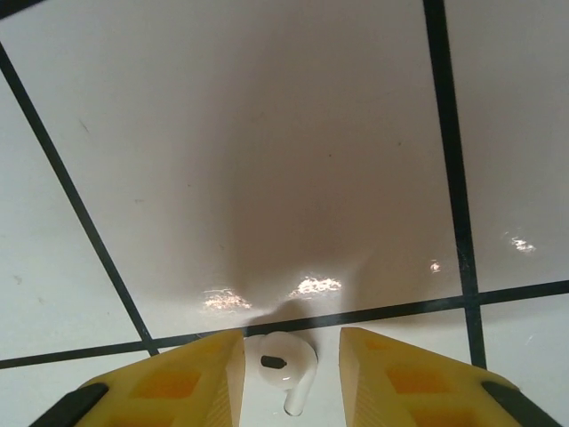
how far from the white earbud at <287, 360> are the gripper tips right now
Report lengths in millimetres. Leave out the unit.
12
